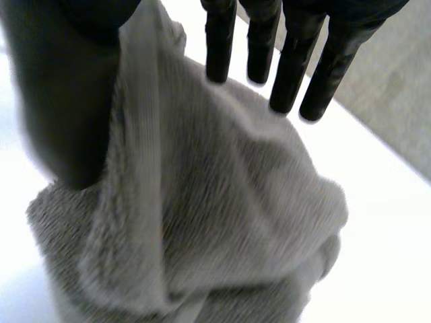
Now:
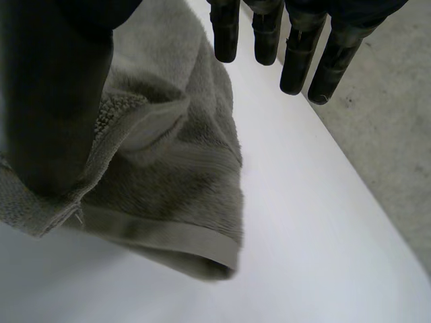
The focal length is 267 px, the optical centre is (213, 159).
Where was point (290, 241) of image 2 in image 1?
out of view
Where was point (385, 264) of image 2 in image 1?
out of view
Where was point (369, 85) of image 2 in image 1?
out of view
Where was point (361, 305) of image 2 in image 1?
out of view
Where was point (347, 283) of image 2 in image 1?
out of view
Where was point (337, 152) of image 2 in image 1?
out of view
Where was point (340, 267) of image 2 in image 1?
out of view
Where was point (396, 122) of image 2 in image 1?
out of view
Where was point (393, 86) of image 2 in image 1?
out of view
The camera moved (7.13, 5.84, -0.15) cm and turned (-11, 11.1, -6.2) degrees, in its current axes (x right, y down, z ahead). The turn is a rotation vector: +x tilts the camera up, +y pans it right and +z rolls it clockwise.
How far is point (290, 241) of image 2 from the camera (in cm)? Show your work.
Same point in image 1: out of view, so can't triangulate
Depth ≈ 34.3 cm
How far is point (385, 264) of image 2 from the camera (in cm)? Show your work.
Same point in image 1: out of view, so can't triangulate
Depth ≈ 47.0 cm
